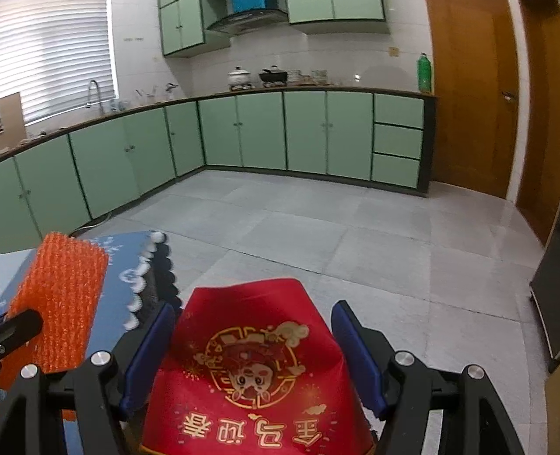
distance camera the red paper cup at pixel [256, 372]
0.3 feet
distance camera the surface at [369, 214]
5.3 feet
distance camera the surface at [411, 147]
5.6 feet
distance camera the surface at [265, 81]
7.1 feet
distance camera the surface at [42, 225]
4.1 feet
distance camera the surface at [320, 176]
7.1 feet
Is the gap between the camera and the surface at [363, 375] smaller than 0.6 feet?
Yes
